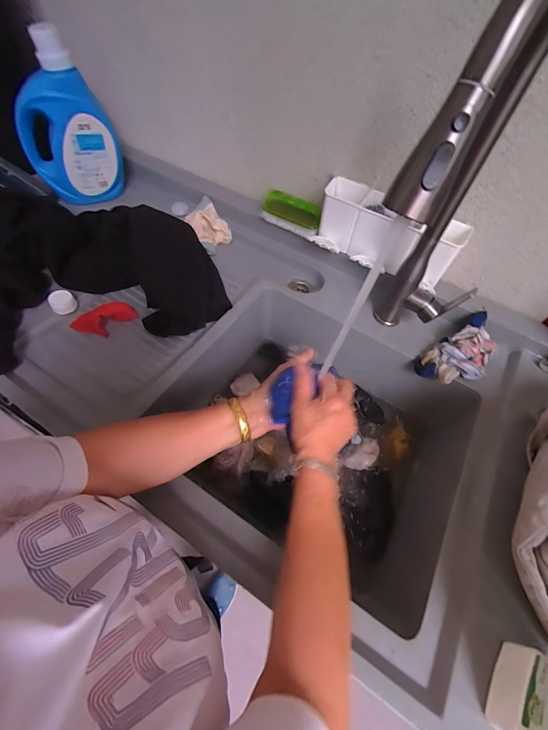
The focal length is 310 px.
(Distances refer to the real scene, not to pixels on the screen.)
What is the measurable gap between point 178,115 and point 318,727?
1.289 meters

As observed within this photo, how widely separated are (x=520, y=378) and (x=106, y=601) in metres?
0.671

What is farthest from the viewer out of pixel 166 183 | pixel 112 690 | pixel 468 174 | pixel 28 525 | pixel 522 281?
pixel 166 183

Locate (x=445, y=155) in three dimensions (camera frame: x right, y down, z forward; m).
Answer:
(0.125, -0.153, 0.226)

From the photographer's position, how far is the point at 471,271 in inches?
23.05

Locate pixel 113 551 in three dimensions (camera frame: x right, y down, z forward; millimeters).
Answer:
(-126, 146, 243)

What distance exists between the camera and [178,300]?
1.969 ft

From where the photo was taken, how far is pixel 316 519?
322mm

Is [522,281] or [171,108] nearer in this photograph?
[522,281]

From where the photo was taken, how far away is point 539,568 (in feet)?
1.116

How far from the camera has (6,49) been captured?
561mm

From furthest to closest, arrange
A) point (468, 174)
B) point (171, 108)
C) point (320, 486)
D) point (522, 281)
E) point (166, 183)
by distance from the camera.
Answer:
1. point (171, 108)
2. point (166, 183)
3. point (522, 281)
4. point (468, 174)
5. point (320, 486)

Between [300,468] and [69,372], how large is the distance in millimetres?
417

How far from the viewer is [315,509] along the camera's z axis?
12.99 inches

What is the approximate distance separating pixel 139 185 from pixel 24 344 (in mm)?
513

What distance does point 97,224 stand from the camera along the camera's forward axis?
2.166 feet

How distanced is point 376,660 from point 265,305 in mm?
567

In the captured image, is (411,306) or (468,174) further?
(411,306)

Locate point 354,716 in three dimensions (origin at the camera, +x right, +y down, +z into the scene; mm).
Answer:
(259, 1131, 997)

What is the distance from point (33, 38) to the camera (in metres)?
0.543

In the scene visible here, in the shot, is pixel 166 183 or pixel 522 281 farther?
pixel 166 183

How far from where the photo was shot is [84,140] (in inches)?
25.97

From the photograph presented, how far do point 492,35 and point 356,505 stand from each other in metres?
0.574
